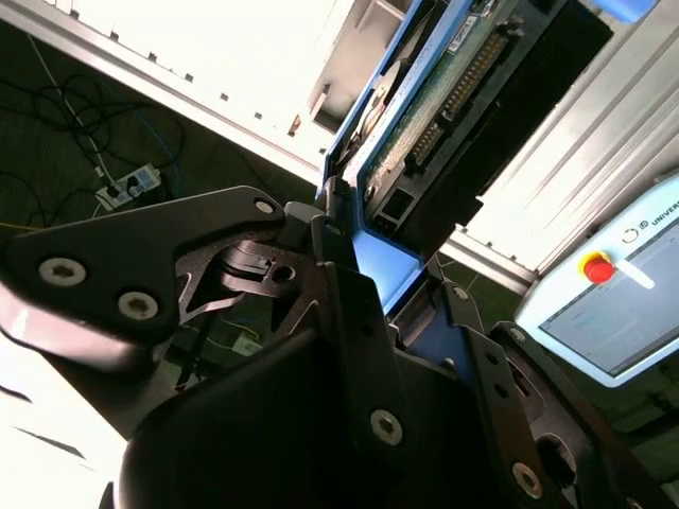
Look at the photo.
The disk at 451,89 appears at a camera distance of 11.7 centimeters.
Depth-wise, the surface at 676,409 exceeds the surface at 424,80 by 173.5 centimeters.
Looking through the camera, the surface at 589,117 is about 44.5 centimeters away.
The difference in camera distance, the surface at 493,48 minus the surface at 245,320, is -155.6 centimeters.
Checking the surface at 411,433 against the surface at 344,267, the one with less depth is the surface at 411,433.
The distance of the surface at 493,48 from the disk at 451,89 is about 1.4 centimeters.
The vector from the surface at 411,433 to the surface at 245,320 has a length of 165.9 centimeters.
